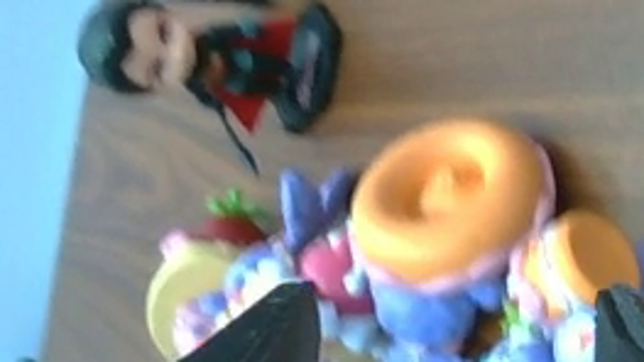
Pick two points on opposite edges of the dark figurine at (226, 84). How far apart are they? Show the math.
Physical size ~ 9.4 cm
Edge pixels: (93, 81), (333, 88)
Size in pixels = sqrt((333 - 93)**2 + (88 - 81)**2) = 240 px
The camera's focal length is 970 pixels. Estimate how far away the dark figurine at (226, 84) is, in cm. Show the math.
Depth = focal length * physical size / size in pixels = 970 * 9.4 / 240 = 38.0 cm
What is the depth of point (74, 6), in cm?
78.7
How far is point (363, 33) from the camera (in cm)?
38.8
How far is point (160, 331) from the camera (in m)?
0.399
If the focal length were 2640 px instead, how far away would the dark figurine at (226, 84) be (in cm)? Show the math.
Depth = focal length * physical size / size in pixels = 2640 * 9.4 / 240 = 103.4 cm
